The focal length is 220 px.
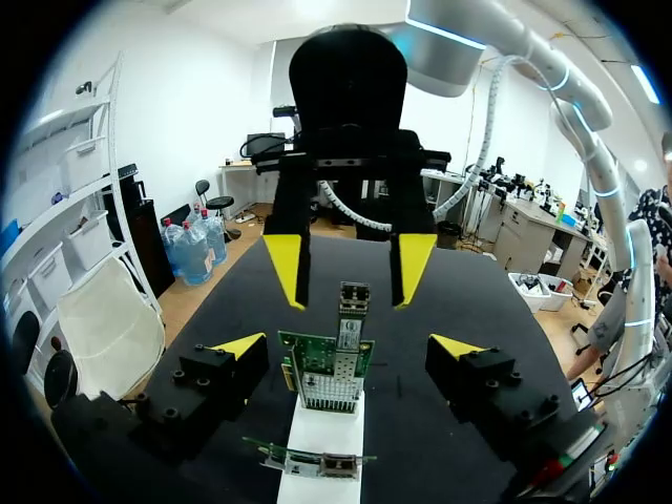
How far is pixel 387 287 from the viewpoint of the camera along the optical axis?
43.1 cm

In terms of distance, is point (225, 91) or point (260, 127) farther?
point (260, 127)

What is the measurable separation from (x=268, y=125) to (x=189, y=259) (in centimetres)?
225.8

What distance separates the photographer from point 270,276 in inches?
16.95

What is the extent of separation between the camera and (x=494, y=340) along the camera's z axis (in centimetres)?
30.4

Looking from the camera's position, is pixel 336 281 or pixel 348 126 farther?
pixel 336 281

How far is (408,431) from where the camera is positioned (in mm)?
190

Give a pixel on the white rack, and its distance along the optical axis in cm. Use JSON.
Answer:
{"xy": [327, 425], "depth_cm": 18.8}

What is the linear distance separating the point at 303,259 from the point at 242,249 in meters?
2.14

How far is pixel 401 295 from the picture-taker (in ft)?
0.37

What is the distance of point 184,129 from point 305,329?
2.44 m

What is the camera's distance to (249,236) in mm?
2248

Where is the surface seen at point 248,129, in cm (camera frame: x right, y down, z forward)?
(-143.2, -185.9, 261.5)

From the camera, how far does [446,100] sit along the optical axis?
6.731 ft

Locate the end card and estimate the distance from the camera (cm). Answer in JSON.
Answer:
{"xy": [328, 368], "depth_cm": 15.5}

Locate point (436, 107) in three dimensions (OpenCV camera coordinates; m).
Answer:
(1.126, -1.866, 2.134)

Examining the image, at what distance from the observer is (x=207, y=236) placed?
5.028 feet

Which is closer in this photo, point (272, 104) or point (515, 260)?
point (515, 260)

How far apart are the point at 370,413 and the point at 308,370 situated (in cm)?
12.4

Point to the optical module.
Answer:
(354, 305)
